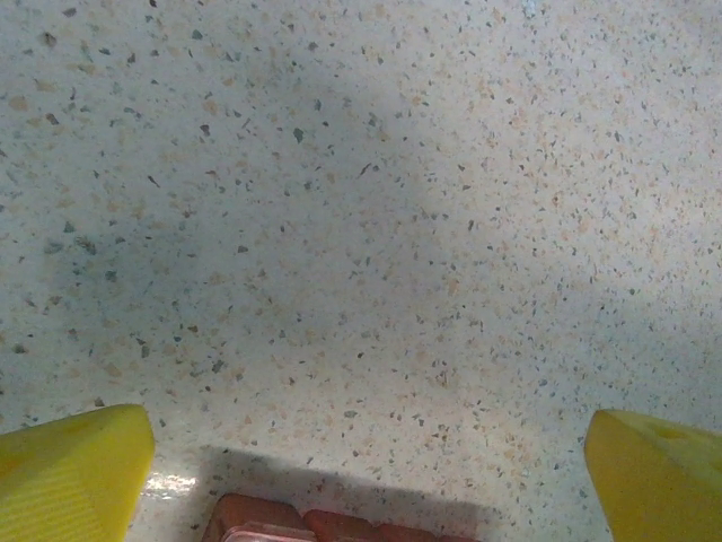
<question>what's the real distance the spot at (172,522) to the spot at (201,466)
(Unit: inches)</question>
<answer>approx. 0.7 inches</answer>
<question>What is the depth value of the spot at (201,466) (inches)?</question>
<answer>approx. 5.0 inches</answer>
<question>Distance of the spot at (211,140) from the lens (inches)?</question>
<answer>approx. 5.0 inches</answer>
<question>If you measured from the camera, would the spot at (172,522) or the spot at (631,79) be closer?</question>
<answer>the spot at (172,522)</answer>
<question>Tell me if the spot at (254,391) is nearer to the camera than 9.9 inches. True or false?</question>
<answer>true</answer>
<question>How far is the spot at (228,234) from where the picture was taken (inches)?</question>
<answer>approx. 5.1 inches</answer>
